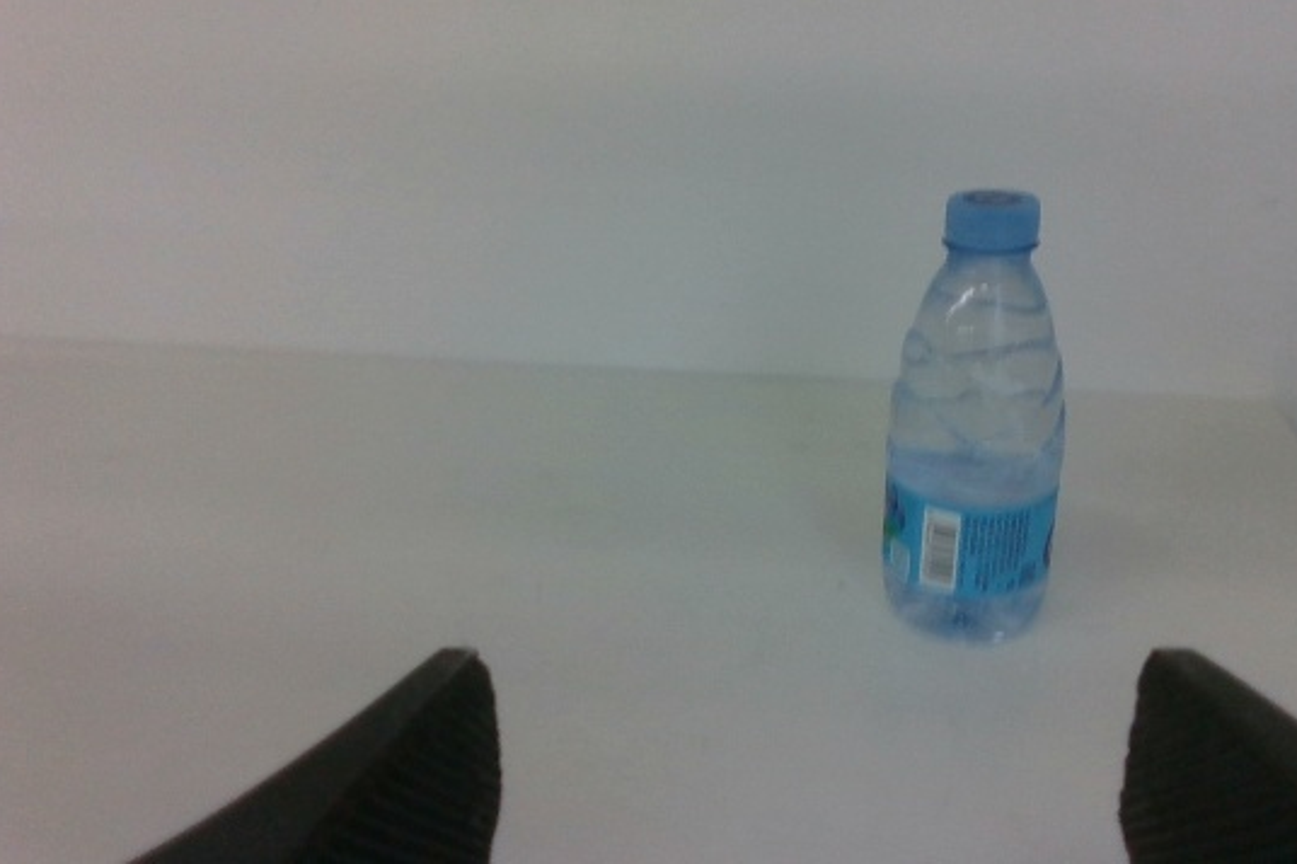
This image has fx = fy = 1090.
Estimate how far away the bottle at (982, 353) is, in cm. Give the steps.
Physical size ≈ 16.4 cm
Edge pixels: (962, 637), (994, 193)
Size in pixels = √((994 - 962)² + (637 - 193)²) = 445 px
Distance from the camera = focal length × physical size / size in pixels = 1090 × 16.4 / 445 = 40.2 cm
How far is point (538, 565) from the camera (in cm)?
47.1
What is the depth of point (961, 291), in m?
0.38
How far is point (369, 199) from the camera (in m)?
0.63
